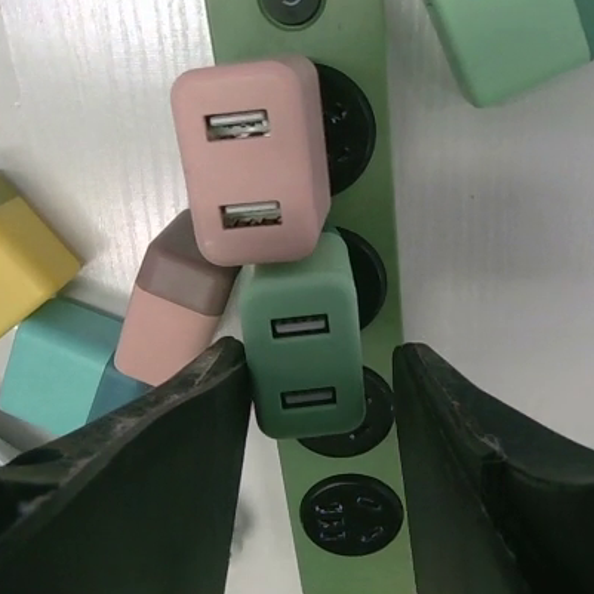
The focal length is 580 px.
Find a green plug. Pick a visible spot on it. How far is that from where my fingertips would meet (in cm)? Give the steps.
Where the fingertips would meet: pixel (322, 348), depth ≈ 14.9 cm
Green plug: pixel (299, 332), depth ≈ 12.8 cm
Ahead = object depth - fingertip depth = 12.8 - 14.9 = -2.1 cm
Right of the fingertips ≈ -0.5 cm
Down from the fingertips ≈ -0.6 cm
Total distance = √(ahead² + right² + down²) = √((-2.1)² + (-0.5)² + (-0.6)²) = 2.2 cm
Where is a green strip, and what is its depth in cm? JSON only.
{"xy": [359, 36], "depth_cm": 15.1}
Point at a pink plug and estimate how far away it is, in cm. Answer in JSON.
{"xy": [251, 162], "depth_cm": 11.5}
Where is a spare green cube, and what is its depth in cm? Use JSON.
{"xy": [522, 6], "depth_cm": 14.8}
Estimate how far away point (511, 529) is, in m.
0.050
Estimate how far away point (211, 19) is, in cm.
15.0
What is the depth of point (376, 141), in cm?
16.1
